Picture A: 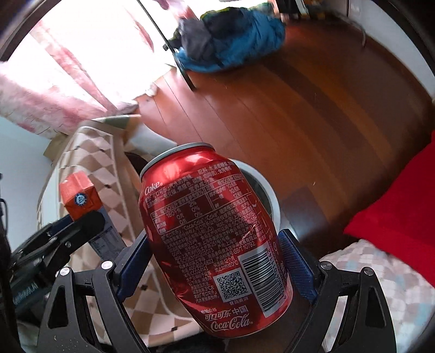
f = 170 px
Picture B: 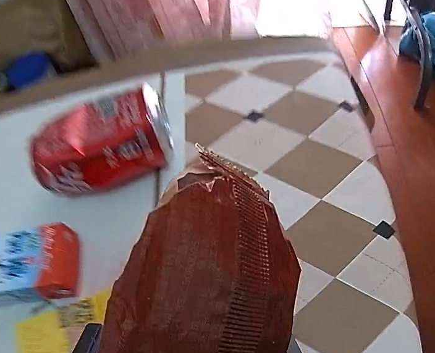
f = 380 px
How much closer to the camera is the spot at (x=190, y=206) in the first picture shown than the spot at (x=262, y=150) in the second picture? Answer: 21.5 centimeters.
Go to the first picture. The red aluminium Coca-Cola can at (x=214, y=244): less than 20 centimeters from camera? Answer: Yep.
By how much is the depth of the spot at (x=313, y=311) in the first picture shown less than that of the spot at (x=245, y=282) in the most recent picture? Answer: 4.2 centimeters.
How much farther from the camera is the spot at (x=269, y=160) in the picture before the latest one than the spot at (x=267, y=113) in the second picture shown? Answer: 26.4 centimeters.
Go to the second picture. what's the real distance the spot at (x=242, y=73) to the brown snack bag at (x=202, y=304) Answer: 30.3 centimeters.
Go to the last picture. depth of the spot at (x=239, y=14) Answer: 89.0 centimeters.
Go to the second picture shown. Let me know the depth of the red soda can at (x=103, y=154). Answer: 26.6 centimeters.
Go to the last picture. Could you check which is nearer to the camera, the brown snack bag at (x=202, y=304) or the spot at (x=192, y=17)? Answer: The brown snack bag at (x=202, y=304).
